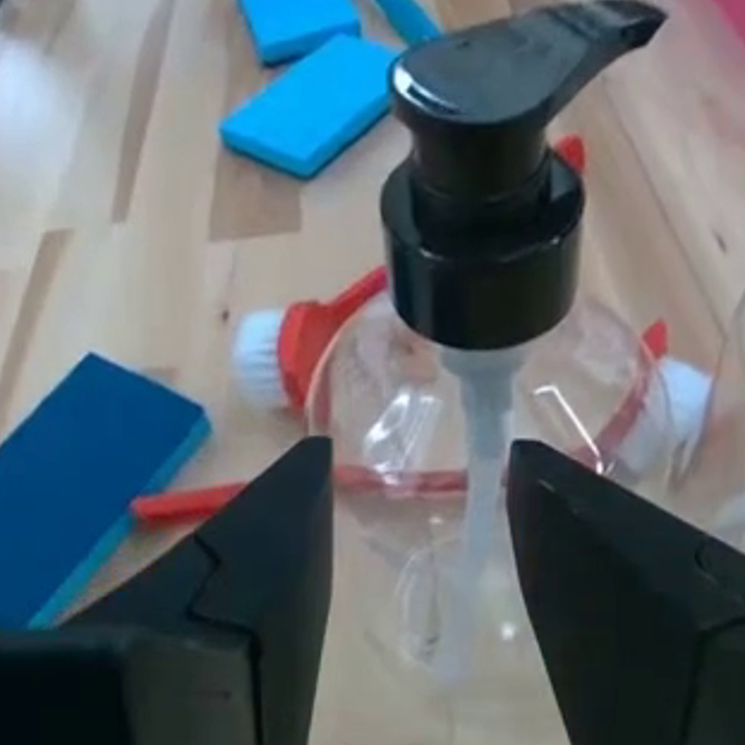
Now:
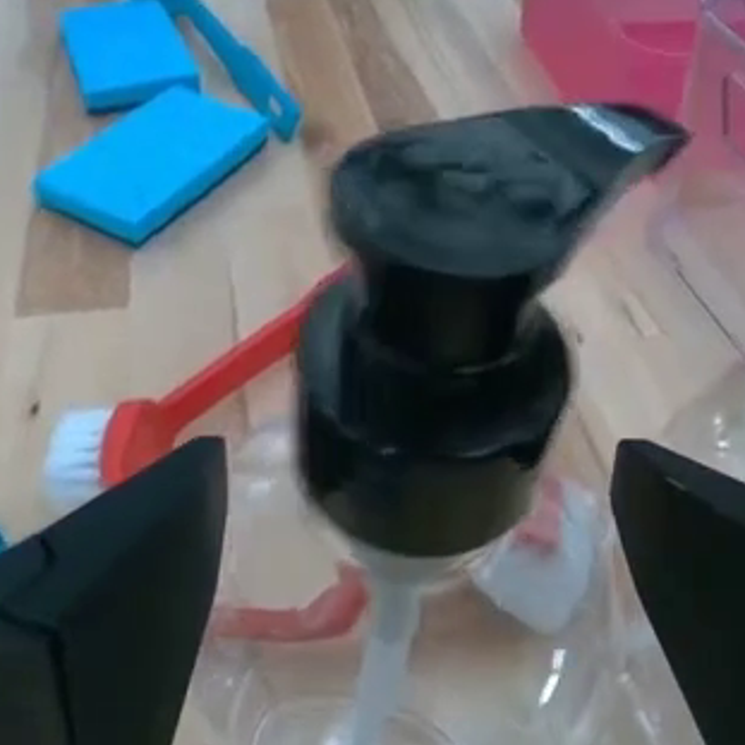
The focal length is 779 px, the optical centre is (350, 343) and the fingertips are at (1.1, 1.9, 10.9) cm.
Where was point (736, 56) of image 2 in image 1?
out of view
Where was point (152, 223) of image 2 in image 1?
[319, 159]
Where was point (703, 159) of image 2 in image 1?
out of view
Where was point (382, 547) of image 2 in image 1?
[456, 347]
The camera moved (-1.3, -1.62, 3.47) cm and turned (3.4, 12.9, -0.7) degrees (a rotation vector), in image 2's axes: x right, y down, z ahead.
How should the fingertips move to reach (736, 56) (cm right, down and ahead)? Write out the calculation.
Same point in image 1: out of view, so can't triangulate
Depth: about 27.0 cm
Right of the camera = (x - centre x) * depth / focal length = (736 - 350) * 27.0 / 779 = 13.4 cm
Down from the camera = (y - centre y) * depth / focal length = (56 - 343) * 27.0 / 779 = -9.9 cm
From the fingertips = (right, down, depth) - fingertips = (13.4, -9.9, 27.0) - (1.1, 1.9, 10.9) = (12.3, -11.8, 16.1) cm
If I closed now, would that point be between the fingertips? no
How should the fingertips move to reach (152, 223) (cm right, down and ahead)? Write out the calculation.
Same point in image 1: (319, 159)
Lens distortion: small
With the camera's turn undone = (319, 159) rotated by (-3.4, -12.9, 0.7) degrees = (142, 200)
Disparity in y = 200 - 223 = -23 px
Pixels from centre = 200 - 343 = -143 px
Depth = (focal length * move down - pixels from centre * move ahead) / disparity = (779 * (-1.62) - (-143) * 3.47) / (-23) = (-1261.98 - (-496.21)) / (-23) = -765.77 / (-23) = 33.3 cm
Right of the camera = (x - centre x) * depth / focal length = (152 - 350) * 33.3 / 779 = -8.5 cm
Down from the camera = (y - centre y) * depth / focal length = (223 - 343) * 33.3 / 779 = -5.1 cm
From the fingertips = (right, down, depth) - fingertips = (-8.5, -5.1, 33.3) - (1.1, 1.9, 10.9) = (-9.6, -7.0, 22.4) cm
If I closed now, would that point be between the fingertips? no
